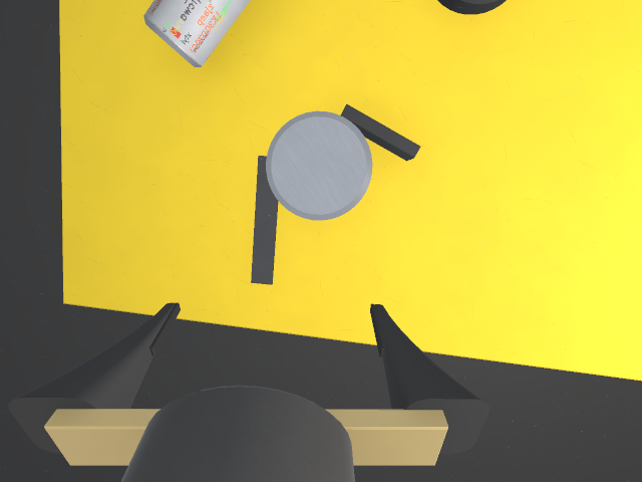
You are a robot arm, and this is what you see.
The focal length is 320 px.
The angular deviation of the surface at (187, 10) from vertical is 69°.
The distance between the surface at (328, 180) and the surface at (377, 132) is 10.8 cm.
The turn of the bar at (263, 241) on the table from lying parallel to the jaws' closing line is 85°.
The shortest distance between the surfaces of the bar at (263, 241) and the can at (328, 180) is 1.1 cm.
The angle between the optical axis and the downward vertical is 10°.
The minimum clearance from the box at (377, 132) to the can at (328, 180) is 1.6 cm.
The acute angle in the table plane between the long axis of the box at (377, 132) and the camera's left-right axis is 29°.
